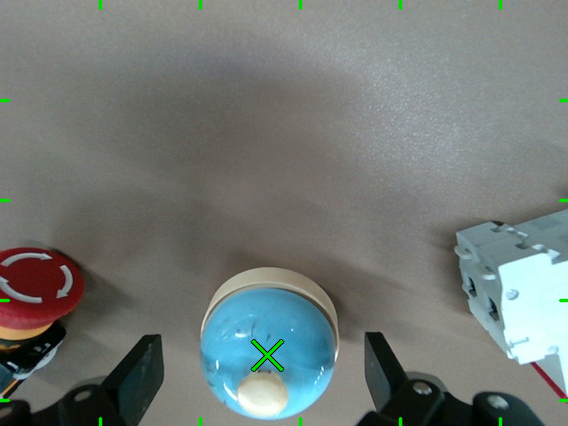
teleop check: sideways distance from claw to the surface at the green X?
right 4 millimeters
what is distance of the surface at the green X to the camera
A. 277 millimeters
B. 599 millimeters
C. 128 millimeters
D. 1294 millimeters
C.
